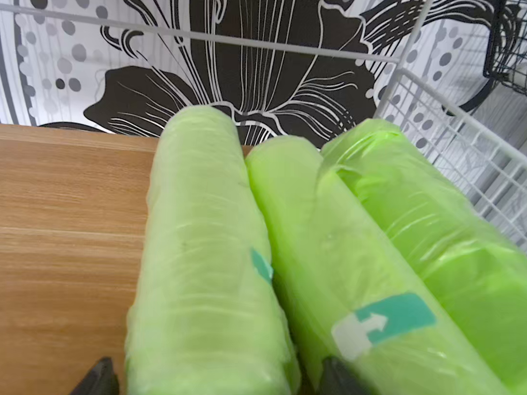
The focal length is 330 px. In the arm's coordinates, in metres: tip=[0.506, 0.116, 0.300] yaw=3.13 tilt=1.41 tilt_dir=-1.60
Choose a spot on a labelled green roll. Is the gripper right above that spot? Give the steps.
Labelled green roll: pixel (351, 291)
Where the gripper would land: (220, 374)
Offset right in the picture: about 0.037 m
Offset up in the picture: about 0.014 m
Picture right, in the arm's axes = (cos(yaw), sin(yaw)) = (cos(3.13), sin(3.13)) = (-1.000, 0.012)
Picture up, in the arm's axes = (-sin(yaw), cos(yaw)) = (-0.012, -1.000)
Move = offset right * picture right + offset up * picture up = 0.037 * (-1.000, 0.012) + 0.014 * (-0.012, -1.000) = (-0.037, -0.014) m
Goal = tip + move = (0.506, 0.116) + (-0.037, -0.014) = (0.469, 0.102) m
Length of the move = sqrt((-0.037)^2 + (-0.014)^2) = 0.040 m
Lined up (within 0.02 m)? 0.040 >= 0.02, so no
